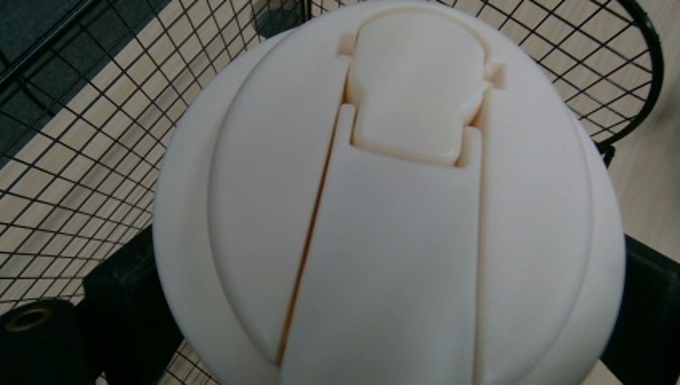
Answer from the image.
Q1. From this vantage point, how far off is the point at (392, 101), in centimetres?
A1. about 6.3 centimetres

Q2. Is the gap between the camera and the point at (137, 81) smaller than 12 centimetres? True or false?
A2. false

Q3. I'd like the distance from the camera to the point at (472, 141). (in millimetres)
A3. about 60 millimetres

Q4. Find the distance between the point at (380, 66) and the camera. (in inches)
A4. about 2.6 inches

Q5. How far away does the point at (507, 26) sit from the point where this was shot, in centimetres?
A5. about 32.3 centimetres

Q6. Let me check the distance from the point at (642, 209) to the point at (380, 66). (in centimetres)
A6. about 33.0 centimetres

